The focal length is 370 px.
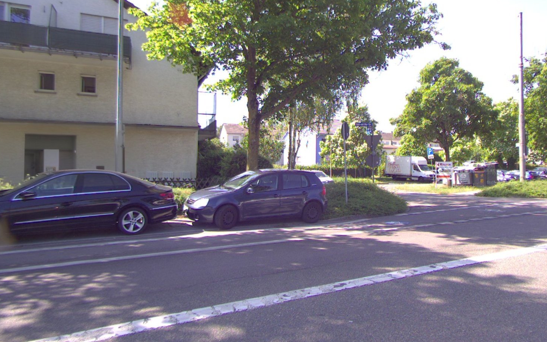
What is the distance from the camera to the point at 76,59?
16743 mm

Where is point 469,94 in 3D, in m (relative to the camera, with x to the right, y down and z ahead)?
(13.73, -5.12, 24.66)

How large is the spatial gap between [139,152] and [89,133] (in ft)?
7.36

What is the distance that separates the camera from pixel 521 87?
78.4ft

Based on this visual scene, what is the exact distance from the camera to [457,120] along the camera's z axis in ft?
99.1

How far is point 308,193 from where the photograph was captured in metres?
10.6

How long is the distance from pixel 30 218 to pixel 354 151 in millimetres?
41411

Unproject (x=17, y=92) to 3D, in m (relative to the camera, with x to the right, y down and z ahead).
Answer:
(-10.92, -3.25, 16.39)

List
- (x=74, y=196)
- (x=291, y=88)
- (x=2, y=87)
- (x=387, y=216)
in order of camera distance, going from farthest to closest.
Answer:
(x=2, y=87) > (x=291, y=88) > (x=387, y=216) > (x=74, y=196)

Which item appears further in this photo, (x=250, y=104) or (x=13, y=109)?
(x=13, y=109)

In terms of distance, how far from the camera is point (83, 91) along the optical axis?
17249 millimetres

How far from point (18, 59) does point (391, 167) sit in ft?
134

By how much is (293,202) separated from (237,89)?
7.57m

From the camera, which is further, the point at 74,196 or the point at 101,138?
the point at 101,138

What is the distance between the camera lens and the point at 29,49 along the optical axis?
50.8 ft

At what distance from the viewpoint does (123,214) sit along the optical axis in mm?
8735

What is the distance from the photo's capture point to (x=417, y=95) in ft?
91.3

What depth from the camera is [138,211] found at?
8738 millimetres

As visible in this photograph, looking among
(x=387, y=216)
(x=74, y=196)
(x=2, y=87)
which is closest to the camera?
(x=74, y=196)

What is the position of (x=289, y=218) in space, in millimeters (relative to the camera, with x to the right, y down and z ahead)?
(493, 1343, 10778)

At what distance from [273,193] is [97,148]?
11009mm

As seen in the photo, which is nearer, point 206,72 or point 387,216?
point 387,216

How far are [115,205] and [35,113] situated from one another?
1102cm
